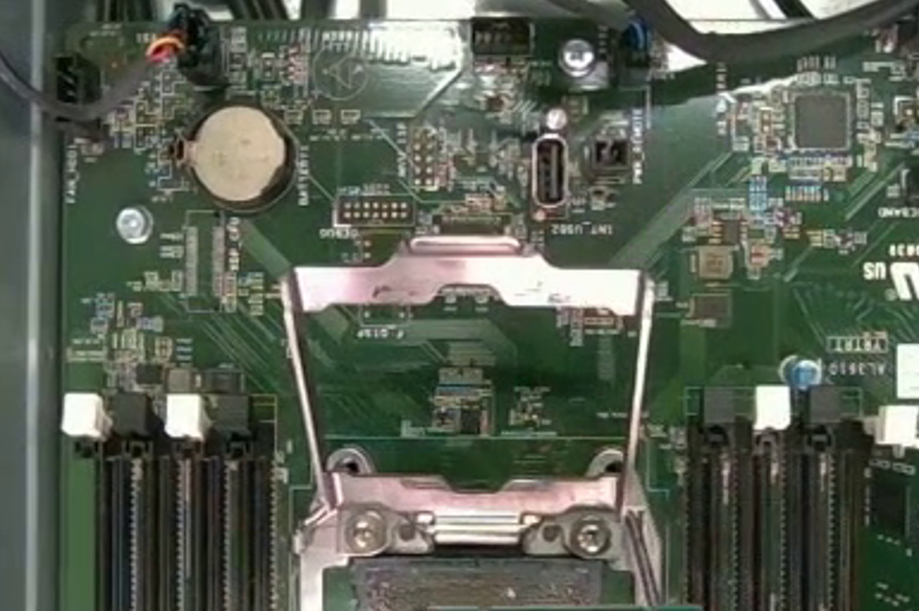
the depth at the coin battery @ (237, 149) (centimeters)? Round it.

The camera is 20 cm from the coin battery @ (237, 149).

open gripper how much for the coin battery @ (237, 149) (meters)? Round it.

roughly 0.02 m

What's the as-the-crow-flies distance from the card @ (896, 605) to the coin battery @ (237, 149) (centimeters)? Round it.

16 cm

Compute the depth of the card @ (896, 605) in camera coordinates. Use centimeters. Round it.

It's roughly 18 cm from the lens.

